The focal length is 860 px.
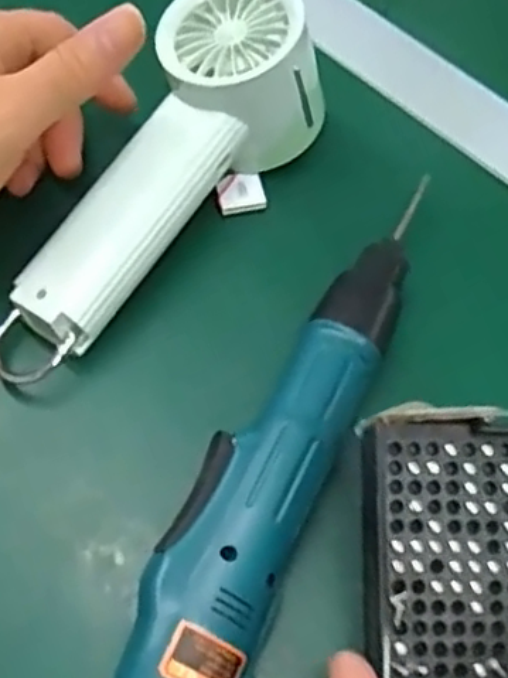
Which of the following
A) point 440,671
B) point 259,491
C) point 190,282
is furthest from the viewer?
point 190,282

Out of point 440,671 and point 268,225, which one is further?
point 268,225

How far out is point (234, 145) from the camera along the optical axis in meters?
0.358

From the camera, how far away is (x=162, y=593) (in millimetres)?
280

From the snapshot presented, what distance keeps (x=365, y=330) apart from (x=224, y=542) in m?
0.101

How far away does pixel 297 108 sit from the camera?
1.197 ft

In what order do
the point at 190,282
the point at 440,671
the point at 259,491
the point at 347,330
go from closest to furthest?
the point at 440,671 → the point at 259,491 → the point at 347,330 → the point at 190,282

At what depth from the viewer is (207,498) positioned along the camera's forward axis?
0.968 feet

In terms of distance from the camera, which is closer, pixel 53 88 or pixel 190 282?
pixel 53 88

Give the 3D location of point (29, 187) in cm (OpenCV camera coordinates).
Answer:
(-9.8, -6.6, 37.3)

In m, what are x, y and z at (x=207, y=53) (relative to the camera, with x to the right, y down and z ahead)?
(-0.020, -0.120, 0.358)

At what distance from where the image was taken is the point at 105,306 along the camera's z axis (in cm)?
34.4

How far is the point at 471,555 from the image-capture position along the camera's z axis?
0.270 meters

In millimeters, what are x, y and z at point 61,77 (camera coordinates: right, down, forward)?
(-71, -96, 312)

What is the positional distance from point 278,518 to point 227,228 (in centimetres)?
14.6

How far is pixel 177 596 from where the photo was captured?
10.99 inches

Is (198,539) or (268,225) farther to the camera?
(268,225)

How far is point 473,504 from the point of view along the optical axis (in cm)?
27.3

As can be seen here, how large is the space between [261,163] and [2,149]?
0.126 meters

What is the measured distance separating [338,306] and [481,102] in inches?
5.96

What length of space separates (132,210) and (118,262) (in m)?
0.022

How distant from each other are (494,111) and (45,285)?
0.231 metres

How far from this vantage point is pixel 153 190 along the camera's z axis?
34.6 cm
